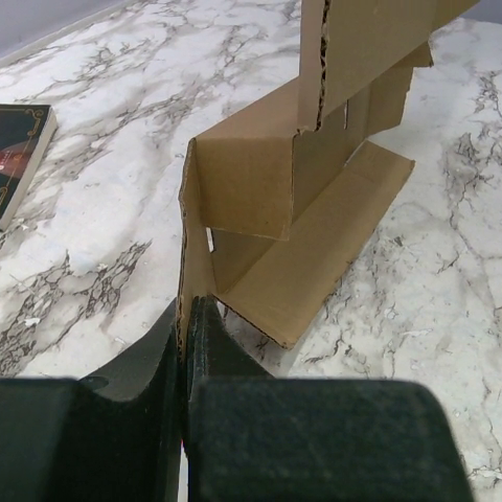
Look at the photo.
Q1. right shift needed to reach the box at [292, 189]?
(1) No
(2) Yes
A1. (2)

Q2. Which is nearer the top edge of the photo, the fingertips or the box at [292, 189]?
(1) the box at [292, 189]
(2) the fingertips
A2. (1)

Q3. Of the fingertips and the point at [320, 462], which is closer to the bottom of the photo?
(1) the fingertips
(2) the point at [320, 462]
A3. (2)

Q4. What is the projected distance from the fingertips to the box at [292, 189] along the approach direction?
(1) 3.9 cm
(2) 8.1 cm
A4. (1)

